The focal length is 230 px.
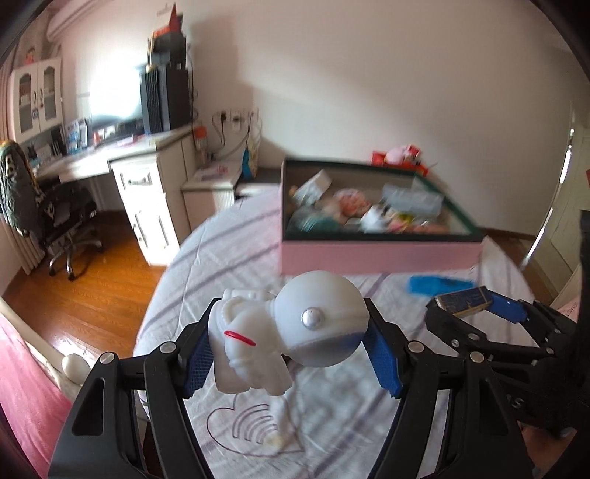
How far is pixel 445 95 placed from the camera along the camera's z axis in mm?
1007

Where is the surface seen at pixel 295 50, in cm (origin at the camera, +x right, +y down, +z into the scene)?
(3.7, -109.0, 94.6)

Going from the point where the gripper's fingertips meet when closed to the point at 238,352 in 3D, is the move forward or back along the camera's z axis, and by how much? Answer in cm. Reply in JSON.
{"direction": "back", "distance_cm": 5.6}

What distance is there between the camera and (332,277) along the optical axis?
9.6 cm

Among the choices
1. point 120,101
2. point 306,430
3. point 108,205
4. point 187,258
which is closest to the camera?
point 306,430

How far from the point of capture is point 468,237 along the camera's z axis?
8.90 inches

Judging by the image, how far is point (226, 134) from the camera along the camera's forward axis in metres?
1.234

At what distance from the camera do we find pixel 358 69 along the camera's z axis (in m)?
0.999

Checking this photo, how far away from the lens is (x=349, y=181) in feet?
1.371

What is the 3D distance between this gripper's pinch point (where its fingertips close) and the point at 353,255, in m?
0.122

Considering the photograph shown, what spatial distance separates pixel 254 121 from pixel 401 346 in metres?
1.394

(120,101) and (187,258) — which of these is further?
(120,101)

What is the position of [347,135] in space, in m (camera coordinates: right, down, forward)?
(0.355, -0.658, 1.258)

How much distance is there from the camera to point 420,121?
115.0cm

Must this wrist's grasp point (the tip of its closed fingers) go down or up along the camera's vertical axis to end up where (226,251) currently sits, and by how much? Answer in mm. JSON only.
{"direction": "up", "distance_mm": 24}

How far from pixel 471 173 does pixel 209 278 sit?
196.6 cm

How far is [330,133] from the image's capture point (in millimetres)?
1253

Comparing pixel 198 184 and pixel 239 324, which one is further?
pixel 198 184

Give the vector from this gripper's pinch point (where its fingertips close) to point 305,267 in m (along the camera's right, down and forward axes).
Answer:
(0.017, -0.008, 0.109)

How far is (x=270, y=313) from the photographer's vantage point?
88mm

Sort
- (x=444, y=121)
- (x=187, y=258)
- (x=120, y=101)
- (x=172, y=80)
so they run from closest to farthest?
(x=187, y=258) → (x=172, y=80) → (x=120, y=101) → (x=444, y=121)

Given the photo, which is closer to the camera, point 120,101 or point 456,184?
point 120,101

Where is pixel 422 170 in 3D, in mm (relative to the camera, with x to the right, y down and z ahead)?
(804, -436, 1159)

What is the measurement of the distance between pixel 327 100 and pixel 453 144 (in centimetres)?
96.5

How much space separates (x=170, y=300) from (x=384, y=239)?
9.02 inches

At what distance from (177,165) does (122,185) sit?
0.306 m

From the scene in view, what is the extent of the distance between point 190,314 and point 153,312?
4.3cm
